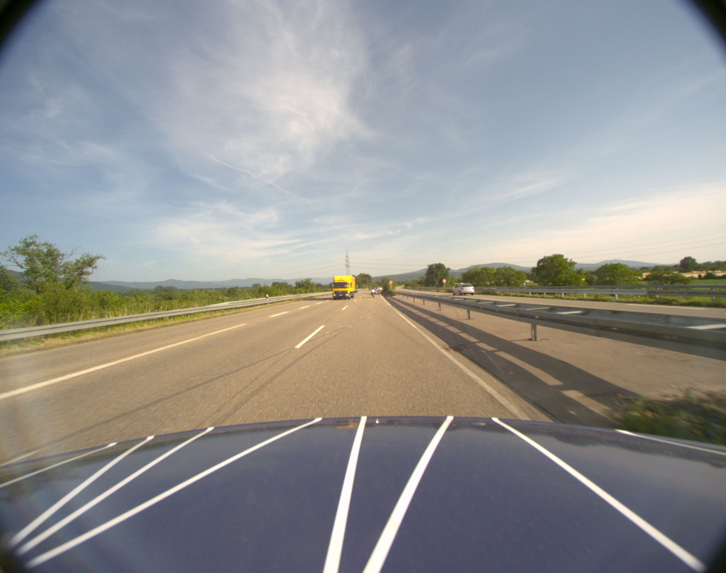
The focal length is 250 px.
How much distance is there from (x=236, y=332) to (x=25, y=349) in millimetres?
6212

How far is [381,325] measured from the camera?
11.2 m

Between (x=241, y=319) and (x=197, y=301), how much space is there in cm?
1316

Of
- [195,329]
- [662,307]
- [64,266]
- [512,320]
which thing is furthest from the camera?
[64,266]

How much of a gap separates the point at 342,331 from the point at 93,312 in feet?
48.2

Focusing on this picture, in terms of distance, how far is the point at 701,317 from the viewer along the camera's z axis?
29.5ft

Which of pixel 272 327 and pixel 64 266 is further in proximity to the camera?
pixel 64 266

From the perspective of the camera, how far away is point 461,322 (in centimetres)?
1031

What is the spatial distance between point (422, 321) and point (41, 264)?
4912 centimetres

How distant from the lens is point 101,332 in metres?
10.8

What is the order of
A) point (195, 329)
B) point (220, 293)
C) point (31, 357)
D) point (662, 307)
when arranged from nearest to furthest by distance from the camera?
point (31, 357), point (195, 329), point (662, 307), point (220, 293)

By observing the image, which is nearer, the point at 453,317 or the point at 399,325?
the point at 399,325

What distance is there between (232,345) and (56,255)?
47834 mm

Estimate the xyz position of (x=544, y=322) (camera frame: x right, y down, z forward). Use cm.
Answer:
(406, 75, 574)

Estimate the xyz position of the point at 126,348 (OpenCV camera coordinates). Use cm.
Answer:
(-758, 189, 811)

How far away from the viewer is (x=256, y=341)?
8386mm

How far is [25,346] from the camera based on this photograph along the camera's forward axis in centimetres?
842

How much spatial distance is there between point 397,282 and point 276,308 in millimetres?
37352

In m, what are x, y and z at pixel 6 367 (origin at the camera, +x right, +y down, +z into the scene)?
(-9.41, 2.05, 6.70)

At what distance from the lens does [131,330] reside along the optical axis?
1176 centimetres

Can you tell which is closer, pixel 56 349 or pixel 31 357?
pixel 31 357

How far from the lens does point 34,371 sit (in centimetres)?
602

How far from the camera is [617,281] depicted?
6963 centimetres
